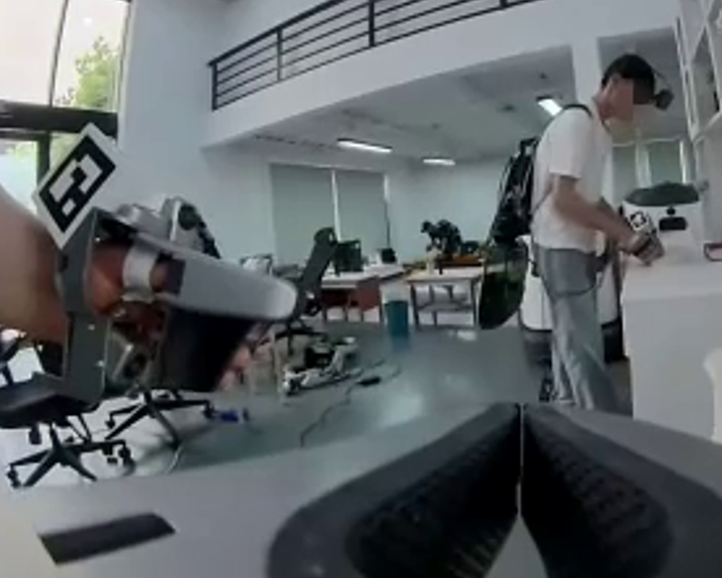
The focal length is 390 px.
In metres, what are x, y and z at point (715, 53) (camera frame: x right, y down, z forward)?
(0.978, -0.673, 0.682)

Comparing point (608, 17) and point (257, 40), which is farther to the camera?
point (257, 40)

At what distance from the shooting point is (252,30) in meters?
4.781

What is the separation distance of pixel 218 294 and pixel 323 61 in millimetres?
4609

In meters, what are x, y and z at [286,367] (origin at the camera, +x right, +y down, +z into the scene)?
(-0.513, 0.531, 2.863)

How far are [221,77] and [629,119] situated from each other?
18.759 ft

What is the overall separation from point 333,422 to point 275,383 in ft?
2.598

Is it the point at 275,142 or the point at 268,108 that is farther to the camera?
the point at 275,142

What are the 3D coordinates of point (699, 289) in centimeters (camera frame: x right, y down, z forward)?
(82.6, 3.6, 74.5)

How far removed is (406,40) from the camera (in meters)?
3.255

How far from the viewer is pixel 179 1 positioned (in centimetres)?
481.6

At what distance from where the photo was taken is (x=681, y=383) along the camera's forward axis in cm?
77.2

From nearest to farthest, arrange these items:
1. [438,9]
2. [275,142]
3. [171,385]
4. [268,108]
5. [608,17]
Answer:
[171,385]
[608,17]
[438,9]
[268,108]
[275,142]

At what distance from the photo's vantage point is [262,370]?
3.149m

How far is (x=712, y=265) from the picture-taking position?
926mm

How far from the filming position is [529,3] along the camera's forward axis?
244.4 centimetres

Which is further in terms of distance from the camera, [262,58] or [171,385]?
[262,58]

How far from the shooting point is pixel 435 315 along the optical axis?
13.222 feet

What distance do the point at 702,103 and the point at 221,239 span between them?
5999mm

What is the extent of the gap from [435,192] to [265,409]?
475.9cm

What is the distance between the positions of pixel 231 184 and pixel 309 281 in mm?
3082

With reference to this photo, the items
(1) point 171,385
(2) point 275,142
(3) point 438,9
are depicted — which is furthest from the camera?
(2) point 275,142

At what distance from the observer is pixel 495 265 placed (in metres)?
1.489
